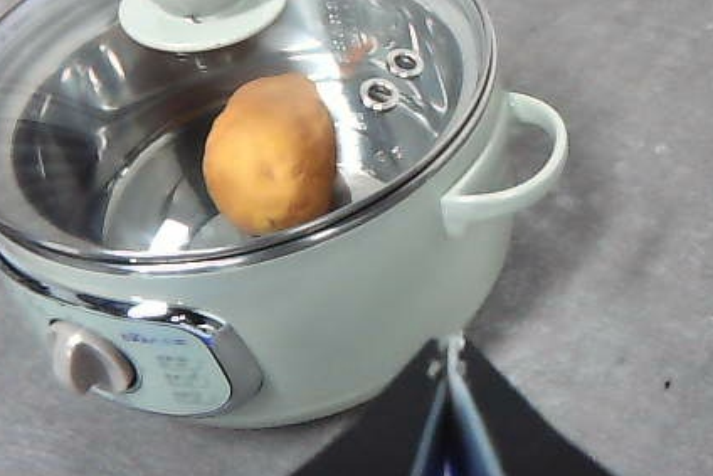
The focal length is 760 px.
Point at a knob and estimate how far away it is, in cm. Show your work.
Pixel: (86, 360)
Edges: (52, 345), (132, 385)
Size in the image = √((132 − 52)² + (385 − 345)²) = 89 px
True size ≈ 3.3 cm
Depth = focal length × true size ÷ size in the image = 760 × 3.3 ÷ 89 = 28.2 cm
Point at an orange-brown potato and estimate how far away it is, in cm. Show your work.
Pixel: (269, 147)
Edges: (204, 170), (333, 138)
Size in the image = √((333 − 204)² + (170 − 138)²) = 133 px
True size ≈ 6.4 cm
Depth = focal length × true size ÷ size in the image = 760 × 6.4 ÷ 133 = 36.6 cm
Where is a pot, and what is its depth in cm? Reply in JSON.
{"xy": [160, 310], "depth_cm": 27.5}
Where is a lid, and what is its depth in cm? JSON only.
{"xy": [78, 116], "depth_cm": 38.6}
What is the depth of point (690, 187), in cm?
45.3
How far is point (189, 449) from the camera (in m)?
0.366
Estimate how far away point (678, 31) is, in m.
0.557
